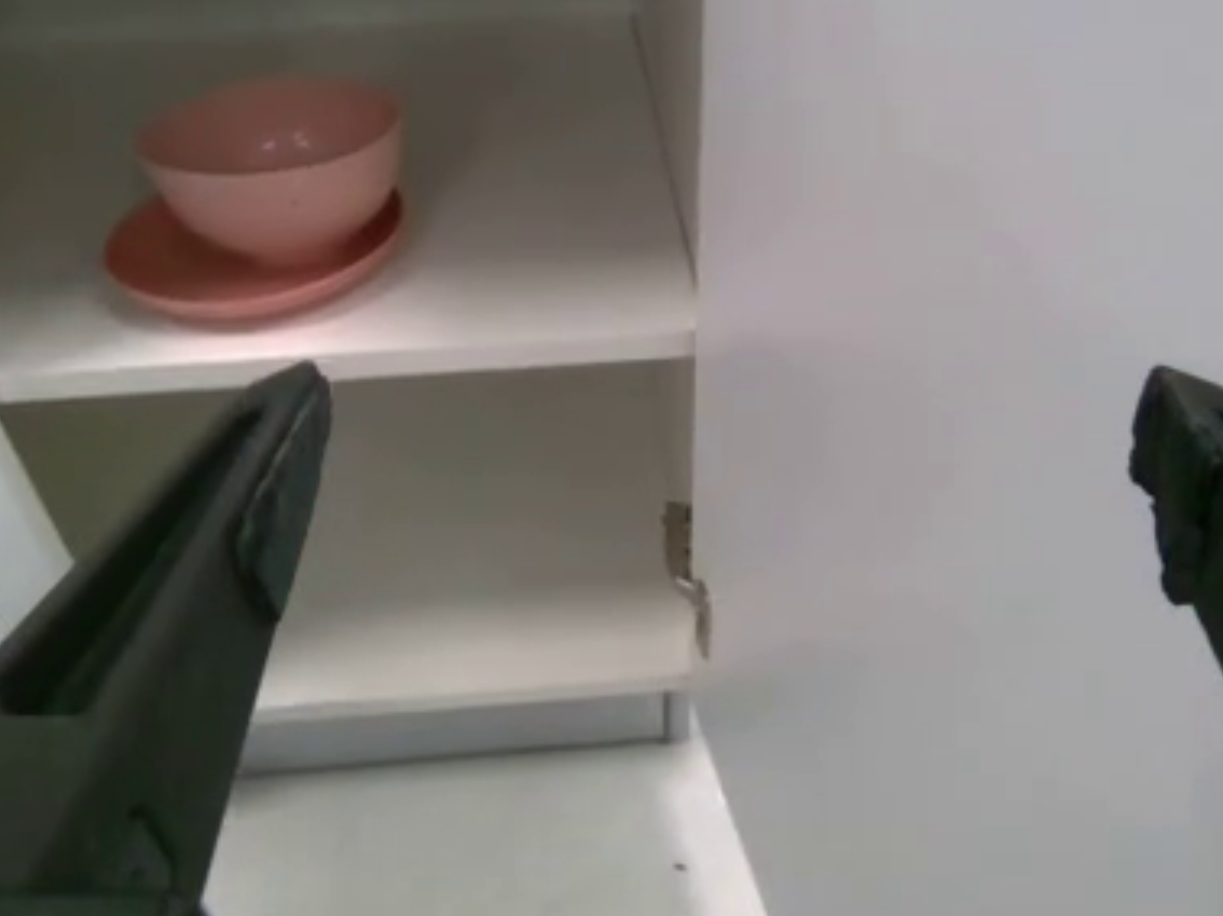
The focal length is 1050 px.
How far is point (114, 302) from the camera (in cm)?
55.7
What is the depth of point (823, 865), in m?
0.48
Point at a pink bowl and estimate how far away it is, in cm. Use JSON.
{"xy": [263, 202], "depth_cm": 51.4}
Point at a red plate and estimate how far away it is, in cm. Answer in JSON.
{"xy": [192, 279], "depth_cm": 54.3}
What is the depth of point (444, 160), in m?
0.65
